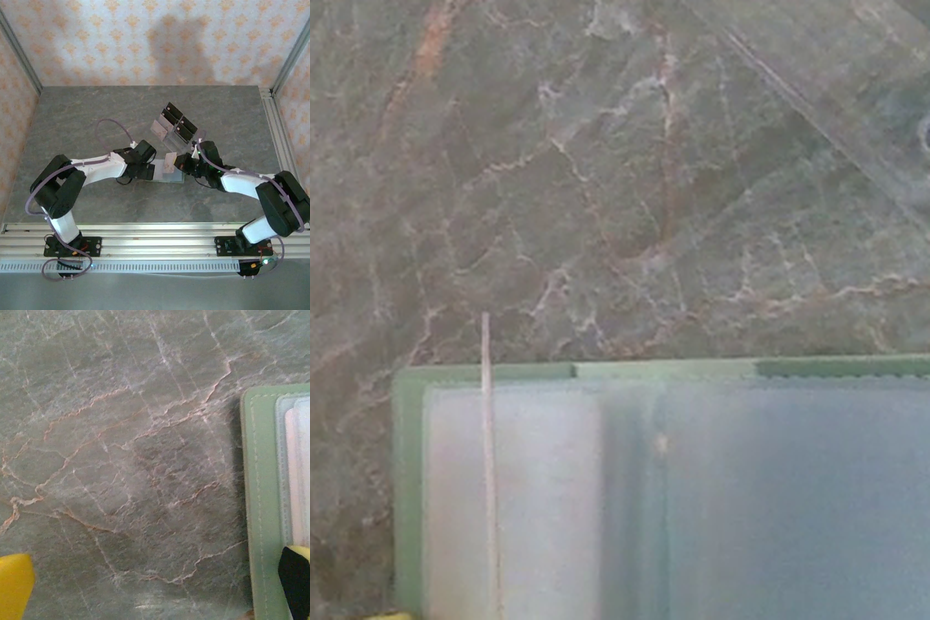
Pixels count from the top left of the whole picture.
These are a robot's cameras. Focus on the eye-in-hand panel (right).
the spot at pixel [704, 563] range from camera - 14.5 cm
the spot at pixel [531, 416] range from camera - 17.4 cm
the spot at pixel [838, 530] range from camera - 12.9 cm
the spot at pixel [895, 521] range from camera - 12.4 cm
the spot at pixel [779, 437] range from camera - 13.8 cm
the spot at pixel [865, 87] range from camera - 14.5 cm
